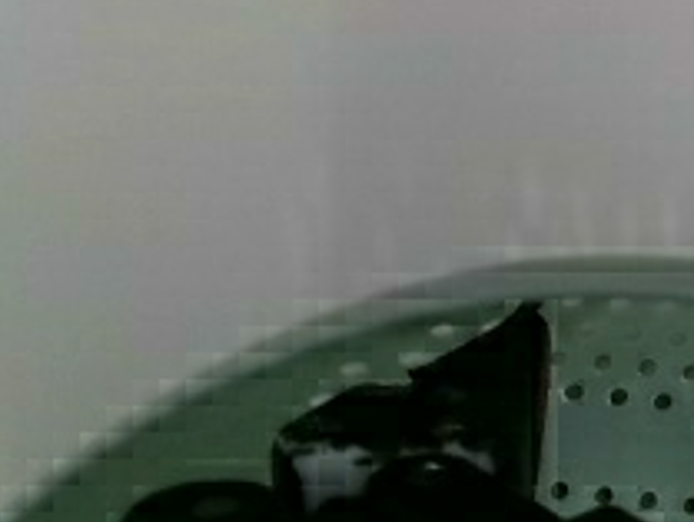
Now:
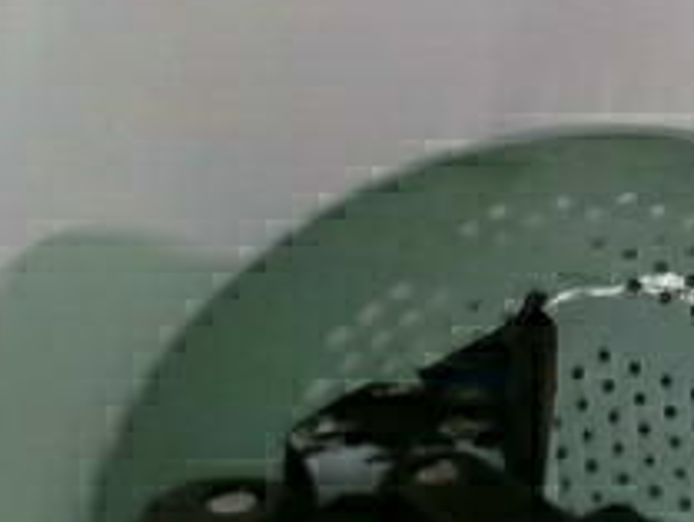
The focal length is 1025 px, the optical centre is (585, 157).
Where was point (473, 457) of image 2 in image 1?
on the gripper
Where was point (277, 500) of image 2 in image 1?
on the gripper
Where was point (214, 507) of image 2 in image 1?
on the gripper
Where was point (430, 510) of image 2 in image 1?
on the gripper
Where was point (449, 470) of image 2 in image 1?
on the gripper
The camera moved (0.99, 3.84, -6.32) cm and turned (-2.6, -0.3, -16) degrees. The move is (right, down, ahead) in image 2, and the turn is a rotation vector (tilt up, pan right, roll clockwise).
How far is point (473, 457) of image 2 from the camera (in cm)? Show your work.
Same point in image 1: it moves with the camera, so can't triangulate
Estimated depth ≈ 10.5 cm
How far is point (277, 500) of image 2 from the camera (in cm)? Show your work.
Same point in image 1: it moves with the camera, so can't triangulate
Estimated depth ≈ 9.6 cm
